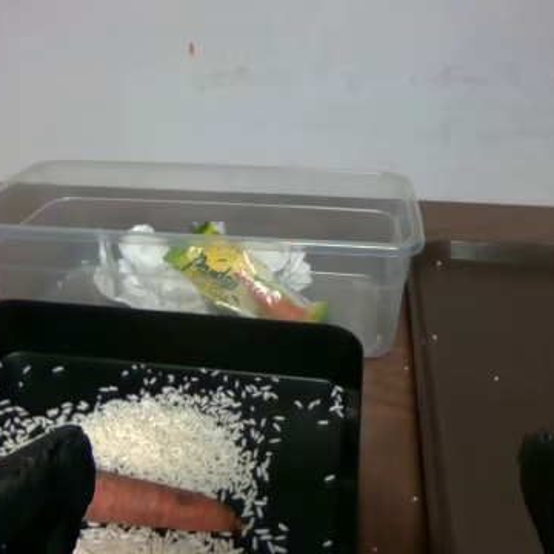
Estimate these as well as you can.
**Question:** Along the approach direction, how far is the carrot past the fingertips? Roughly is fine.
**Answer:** About 10 cm.

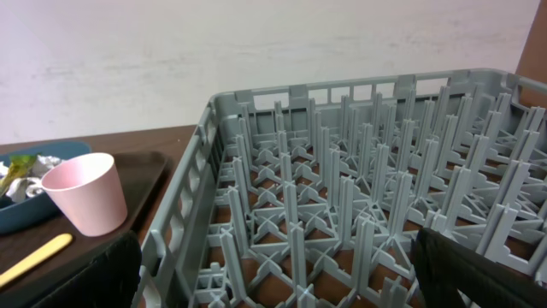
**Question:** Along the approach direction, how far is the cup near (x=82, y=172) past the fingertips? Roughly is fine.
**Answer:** About 23 cm.

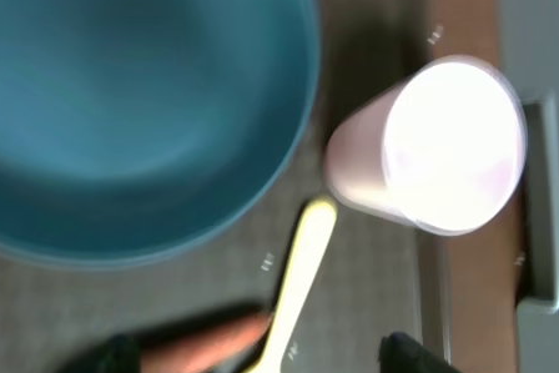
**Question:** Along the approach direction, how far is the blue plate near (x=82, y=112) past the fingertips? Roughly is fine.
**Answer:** About 15 cm.

